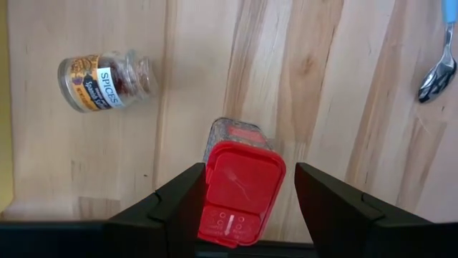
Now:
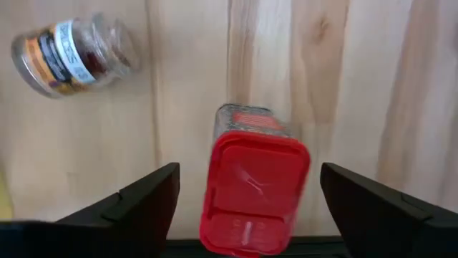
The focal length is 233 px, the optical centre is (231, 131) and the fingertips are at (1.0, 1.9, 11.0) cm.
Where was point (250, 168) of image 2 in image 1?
[238, 172]
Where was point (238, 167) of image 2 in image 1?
[228, 170]
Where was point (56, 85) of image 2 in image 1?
[89, 103]
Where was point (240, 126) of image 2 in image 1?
[233, 138]
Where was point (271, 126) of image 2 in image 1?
[258, 140]
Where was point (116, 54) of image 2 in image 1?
[141, 83]
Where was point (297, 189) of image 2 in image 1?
[273, 193]
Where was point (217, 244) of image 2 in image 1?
[204, 232]
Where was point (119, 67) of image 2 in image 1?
[141, 93]
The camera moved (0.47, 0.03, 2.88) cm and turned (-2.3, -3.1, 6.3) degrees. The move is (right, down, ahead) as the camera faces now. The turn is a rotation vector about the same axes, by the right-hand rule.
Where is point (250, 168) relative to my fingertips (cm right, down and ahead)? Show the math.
Same point in image 1: (238, 172)
Lens distortion: small
Without the rotation = (238, 172) rotated by (2.3, 3.1, -6.3) degrees = (254, 161)
Shift in y = 161 - 168 = -7 px, too small to triangulate
Estimated depth ≈ 10.2 cm
Right of the camera = (x - centre x) · depth / focal length = (250 - 231) · 10.2 / 233 = 0.8 cm
Down from the camera = (y - centre y) · depth / focal length = (168 - 131) · 10.2 / 233 = 1.6 cm
Offset = (right, down, depth) - fingertips = (0.8, 1.6, 10.2) - (1.0, 1.9, 11.0) = (-0.2, -0.3, -0.8) cm
Would the fingertips close on that exact spot? yes
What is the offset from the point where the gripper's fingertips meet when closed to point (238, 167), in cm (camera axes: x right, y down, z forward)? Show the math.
Same point in image 1: (228, 170)
Lens distortion: small
Without the rotation = (228, 170) rotated by (2.3, 3.1, -6.3) degrees = (244, 160)
Shift in y = 160 - 167 = -7 px, too small to triangulate
Estimated depth ≈ 10.2 cm
Right of the camera = (x - centre x) · depth / focal length = (238 - 231) · 10.2 / 233 = 0.3 cm
Down from the camera = (y - centre y) · depth / focal length = (167 - 131) · 10.2 / 233 = 1.6 cm
Offset = (right, down, depth) - fingertips = (0.3, 1.6, 10.2) - (1.0, 1.9, 11.0) = (-0.7, -0.3, -0.8) cm
Would the fingertips close on that exact spot? yes
